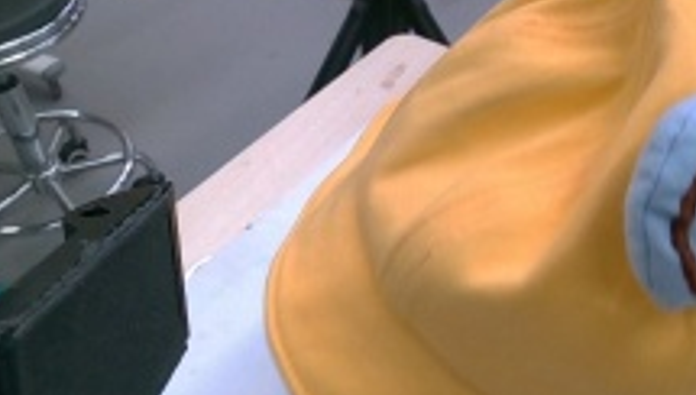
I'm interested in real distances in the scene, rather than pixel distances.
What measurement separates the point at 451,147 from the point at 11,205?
1342 millimetres

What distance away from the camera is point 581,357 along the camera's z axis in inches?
6.31

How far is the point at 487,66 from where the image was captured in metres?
0.209

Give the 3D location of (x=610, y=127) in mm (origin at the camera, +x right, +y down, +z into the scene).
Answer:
(70, -19, 182)

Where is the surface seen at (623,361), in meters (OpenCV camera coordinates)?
(0.063, 0.037, 0.156)

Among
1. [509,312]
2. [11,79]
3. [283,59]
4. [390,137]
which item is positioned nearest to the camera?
[509,312]

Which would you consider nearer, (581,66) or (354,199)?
(581,66)

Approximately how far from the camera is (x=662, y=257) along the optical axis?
12.7 centimetres

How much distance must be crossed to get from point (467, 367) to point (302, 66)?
1.626m

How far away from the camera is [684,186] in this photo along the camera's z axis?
0.397ft

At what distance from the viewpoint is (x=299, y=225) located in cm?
25.3

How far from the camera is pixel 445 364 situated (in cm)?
19.1

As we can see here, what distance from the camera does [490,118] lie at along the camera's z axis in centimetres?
20.3

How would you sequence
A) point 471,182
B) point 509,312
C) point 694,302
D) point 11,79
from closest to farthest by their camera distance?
point 694,302 < point 509,312 < point 471,182 < point 11,79

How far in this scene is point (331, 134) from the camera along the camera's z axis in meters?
0.588

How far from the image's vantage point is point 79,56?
1.816m

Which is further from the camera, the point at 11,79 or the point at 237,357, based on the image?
the point at 11,79

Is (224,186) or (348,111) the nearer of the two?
(224,186)

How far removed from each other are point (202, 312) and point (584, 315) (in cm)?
33.1

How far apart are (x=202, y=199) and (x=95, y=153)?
1.045 metres

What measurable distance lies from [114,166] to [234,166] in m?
0.966

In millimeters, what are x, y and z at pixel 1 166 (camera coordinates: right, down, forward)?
(-649, -59, 1387)

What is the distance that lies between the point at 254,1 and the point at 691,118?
77.83 inches
